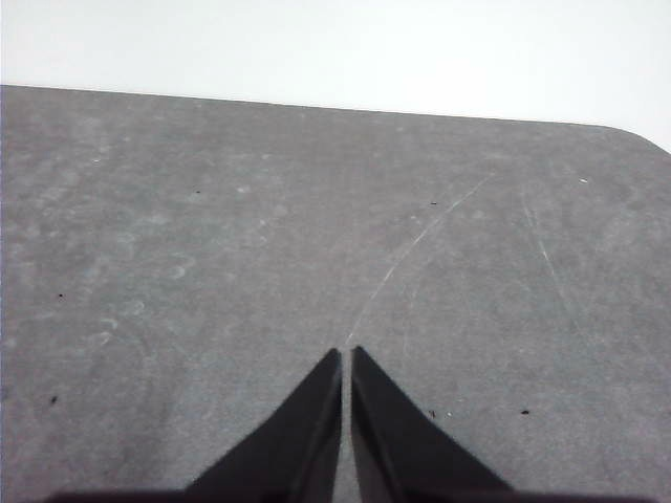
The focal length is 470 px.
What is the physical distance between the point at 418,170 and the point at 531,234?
0.151 metres

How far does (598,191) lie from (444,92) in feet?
0.869

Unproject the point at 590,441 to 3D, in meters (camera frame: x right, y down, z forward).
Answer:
(0.131, 0.102, 0.252)

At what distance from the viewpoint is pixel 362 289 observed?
34.1cm

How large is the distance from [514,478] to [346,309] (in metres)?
0.141

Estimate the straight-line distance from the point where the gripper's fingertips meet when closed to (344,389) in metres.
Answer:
0.151

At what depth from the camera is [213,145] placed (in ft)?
1.754

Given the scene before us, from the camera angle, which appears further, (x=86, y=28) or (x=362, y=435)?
(x=86, y=28)

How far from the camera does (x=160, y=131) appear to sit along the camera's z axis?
0.553m

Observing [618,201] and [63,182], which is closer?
[63,182]

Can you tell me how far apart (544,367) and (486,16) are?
0.517m

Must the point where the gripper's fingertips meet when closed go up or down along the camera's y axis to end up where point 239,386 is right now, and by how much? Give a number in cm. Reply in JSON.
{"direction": "down", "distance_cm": 4.5}

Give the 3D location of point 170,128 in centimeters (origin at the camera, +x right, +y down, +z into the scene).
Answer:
(-20.7, -14.5, 56.5)

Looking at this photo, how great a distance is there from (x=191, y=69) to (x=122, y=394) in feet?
1.717

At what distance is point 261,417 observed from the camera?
24.5cm

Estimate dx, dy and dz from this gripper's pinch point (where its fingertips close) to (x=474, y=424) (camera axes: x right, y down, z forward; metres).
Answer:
(0.069, 0.064, 0.131)

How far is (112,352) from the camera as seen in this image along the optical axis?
0.890ft

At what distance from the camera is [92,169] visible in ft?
1.496

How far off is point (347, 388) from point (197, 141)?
0.378 m

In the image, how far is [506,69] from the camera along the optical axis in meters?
0.673

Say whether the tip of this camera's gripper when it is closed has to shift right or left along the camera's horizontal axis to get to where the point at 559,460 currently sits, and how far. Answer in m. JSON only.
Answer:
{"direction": "right", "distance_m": 0.108}

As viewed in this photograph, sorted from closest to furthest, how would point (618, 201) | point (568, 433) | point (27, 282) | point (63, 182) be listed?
point (568, 433) → point (27, 282) → point (63, 182) → point (618, 201)

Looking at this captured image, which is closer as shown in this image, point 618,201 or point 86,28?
point 618,201

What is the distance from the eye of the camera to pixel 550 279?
0.376 m

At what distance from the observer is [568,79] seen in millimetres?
685

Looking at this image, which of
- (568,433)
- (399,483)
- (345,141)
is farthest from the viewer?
(345,141)

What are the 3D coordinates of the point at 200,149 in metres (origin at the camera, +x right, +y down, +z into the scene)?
(-0.158, -0.111, 0.523)
